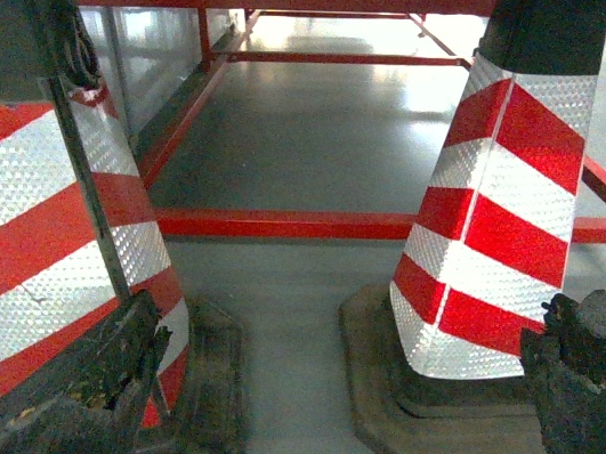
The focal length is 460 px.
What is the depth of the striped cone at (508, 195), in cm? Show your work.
Physical span ≈ 40.9 cm
Edge pixels: (441, 378), (553, 75)
Apparent span = √((553 - 441)² + (378 - 75)²) = 323 px
Depth = focal length × physical span / apparent span = 460 × 40.9 / 323 = 58.2 cm
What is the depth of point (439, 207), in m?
0.602
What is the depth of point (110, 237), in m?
0.449
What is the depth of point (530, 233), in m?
0.549
